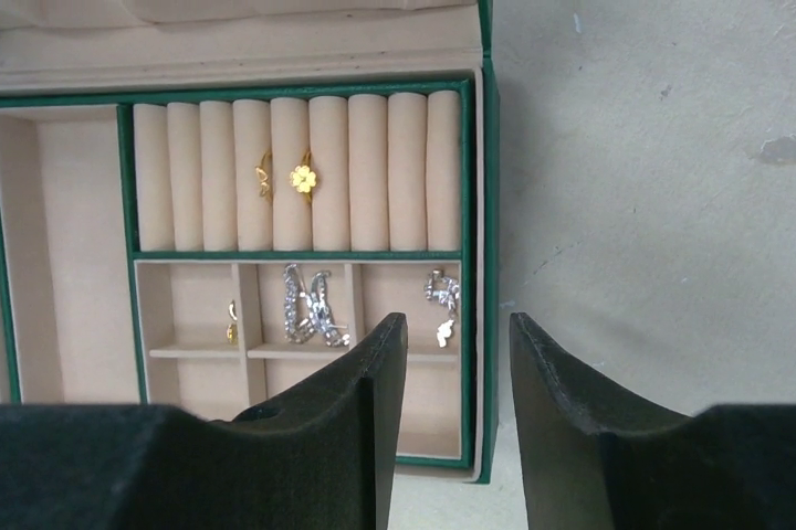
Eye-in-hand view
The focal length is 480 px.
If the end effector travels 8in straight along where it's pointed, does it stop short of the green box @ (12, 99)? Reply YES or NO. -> NO
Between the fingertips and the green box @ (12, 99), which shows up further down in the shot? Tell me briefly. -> In the shot, the fingertips appear further down.
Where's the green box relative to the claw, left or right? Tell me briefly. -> From what I can see, left.
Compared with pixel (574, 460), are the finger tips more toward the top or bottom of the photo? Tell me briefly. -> The finger tips are nearer the top of the photo than pixel (574, 460).
